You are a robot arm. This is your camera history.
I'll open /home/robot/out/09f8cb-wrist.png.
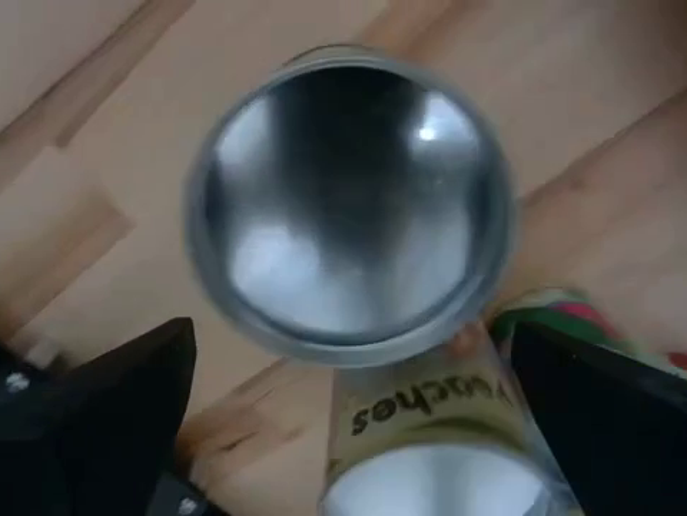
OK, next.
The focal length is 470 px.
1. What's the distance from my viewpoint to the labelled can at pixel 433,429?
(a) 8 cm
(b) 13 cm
(b) 13 cm
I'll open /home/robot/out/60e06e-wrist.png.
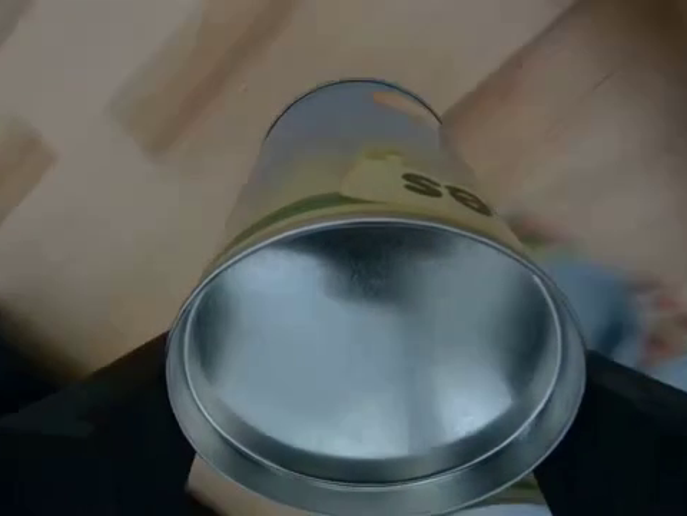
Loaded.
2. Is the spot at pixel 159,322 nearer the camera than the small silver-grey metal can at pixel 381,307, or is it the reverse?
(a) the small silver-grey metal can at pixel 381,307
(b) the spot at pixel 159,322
(a) the small silver-grey metal can at pixel 381,307
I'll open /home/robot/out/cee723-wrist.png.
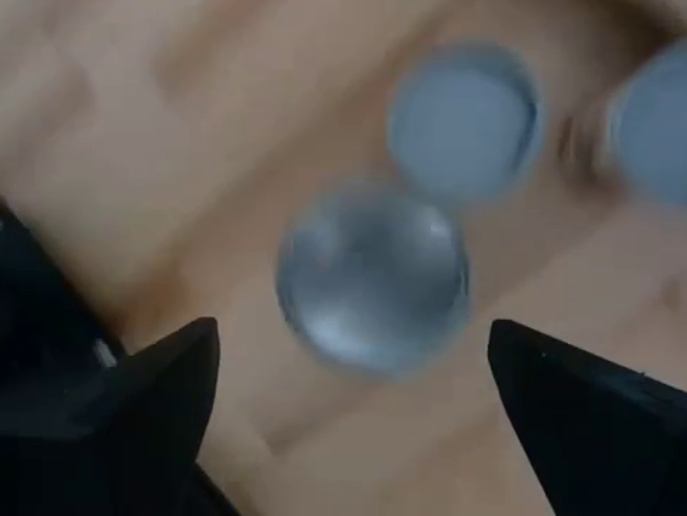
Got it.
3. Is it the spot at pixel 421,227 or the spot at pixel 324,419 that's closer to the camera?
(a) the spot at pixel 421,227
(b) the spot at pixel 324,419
(a) the spot at pixel 421,227
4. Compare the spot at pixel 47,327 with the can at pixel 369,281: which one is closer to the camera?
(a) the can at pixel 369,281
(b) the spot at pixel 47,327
(a) the can at pixel 369,281
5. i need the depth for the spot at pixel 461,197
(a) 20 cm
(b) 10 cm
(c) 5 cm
(a) 20 cm
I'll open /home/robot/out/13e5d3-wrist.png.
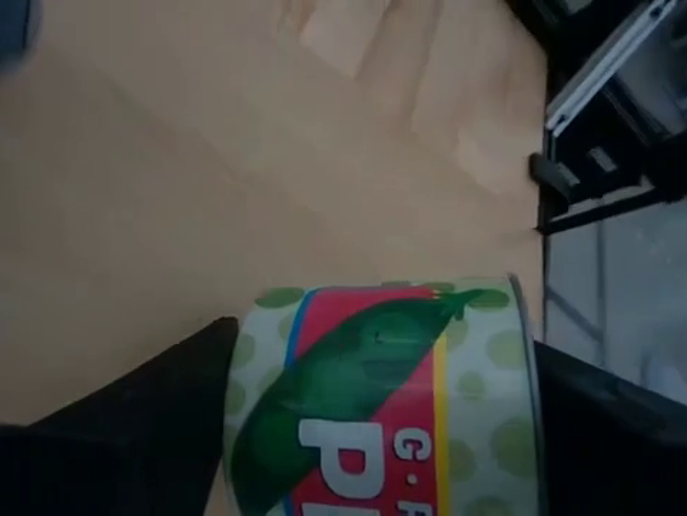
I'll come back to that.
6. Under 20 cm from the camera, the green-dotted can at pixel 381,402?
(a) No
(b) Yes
(b) Yes
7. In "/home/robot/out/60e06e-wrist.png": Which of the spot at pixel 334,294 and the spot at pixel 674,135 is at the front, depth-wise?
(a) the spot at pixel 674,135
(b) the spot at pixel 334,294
(b) the spot at pixel 334,294
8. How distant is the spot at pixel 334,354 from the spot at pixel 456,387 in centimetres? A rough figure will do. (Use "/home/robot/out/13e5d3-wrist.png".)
2 cm.
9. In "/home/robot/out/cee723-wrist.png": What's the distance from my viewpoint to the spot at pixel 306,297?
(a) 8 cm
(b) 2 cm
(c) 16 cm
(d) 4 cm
(c) 16 cm
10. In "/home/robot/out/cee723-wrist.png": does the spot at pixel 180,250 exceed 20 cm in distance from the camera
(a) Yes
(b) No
(a) Yes
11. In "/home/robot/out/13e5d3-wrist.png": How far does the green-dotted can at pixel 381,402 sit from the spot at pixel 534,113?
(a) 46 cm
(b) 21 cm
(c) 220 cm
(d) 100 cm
(a) 46 cm
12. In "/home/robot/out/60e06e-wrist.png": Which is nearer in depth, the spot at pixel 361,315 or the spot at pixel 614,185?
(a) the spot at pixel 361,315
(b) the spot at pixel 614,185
(a) the spot at pixel 361,315
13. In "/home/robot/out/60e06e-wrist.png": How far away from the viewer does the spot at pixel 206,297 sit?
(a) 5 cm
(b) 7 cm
(b) 7 cm
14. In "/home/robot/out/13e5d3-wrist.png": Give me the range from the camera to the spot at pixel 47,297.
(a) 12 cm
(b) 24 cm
(a) 12 cm
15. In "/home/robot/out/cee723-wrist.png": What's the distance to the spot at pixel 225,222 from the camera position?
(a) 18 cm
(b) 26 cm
(b) 26 cm
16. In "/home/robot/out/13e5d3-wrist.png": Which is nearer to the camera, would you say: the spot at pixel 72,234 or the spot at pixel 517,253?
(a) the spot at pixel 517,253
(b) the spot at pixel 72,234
(b) the spot at pixel 72,234
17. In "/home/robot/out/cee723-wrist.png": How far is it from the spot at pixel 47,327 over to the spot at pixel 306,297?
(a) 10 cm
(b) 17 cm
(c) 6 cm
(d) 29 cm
(b) 17 cm
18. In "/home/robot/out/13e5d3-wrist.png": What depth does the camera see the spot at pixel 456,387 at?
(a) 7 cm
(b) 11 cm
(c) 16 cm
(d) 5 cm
(a) 7 cm
